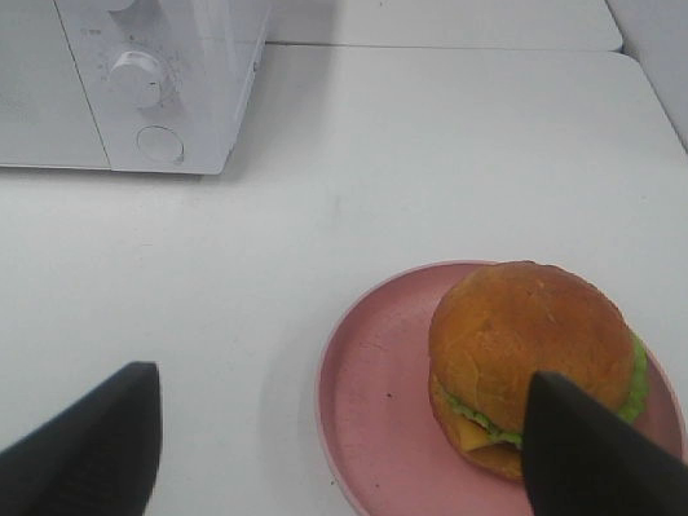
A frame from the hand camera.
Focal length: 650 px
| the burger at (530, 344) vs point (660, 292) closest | burger at (530, 344) |
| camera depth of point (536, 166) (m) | 0.554 |
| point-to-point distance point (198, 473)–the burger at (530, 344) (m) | 0.206 |
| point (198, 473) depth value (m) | 0.379 |
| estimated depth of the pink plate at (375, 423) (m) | 0.383 |
